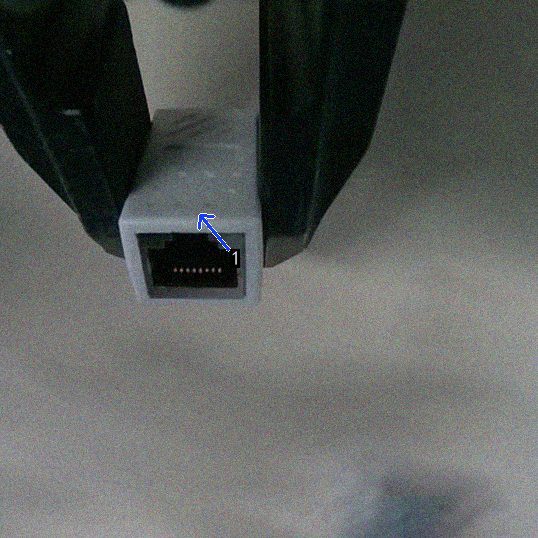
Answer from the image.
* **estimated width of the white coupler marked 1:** 2.0 cm.
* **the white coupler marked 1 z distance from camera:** 6.9 cm.
